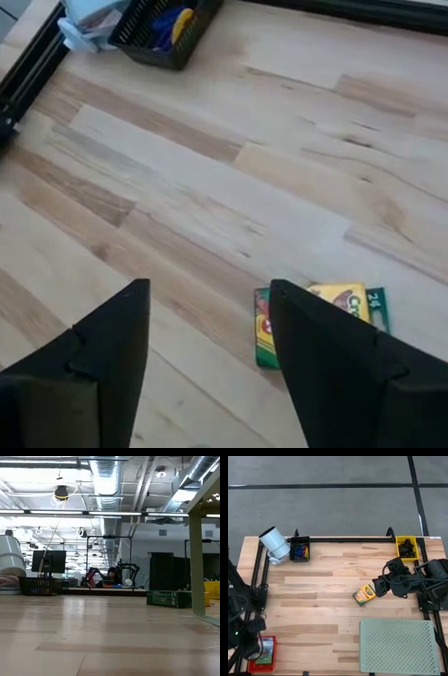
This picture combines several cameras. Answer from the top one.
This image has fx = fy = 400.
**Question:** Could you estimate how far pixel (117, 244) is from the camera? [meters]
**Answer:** 0.486

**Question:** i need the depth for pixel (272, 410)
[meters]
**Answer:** 0.377

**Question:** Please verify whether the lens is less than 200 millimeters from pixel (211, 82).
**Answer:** no

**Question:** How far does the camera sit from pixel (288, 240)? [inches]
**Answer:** 17.0

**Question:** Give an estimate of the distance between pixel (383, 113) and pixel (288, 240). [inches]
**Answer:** 6.7

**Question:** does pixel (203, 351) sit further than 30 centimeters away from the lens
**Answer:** yes

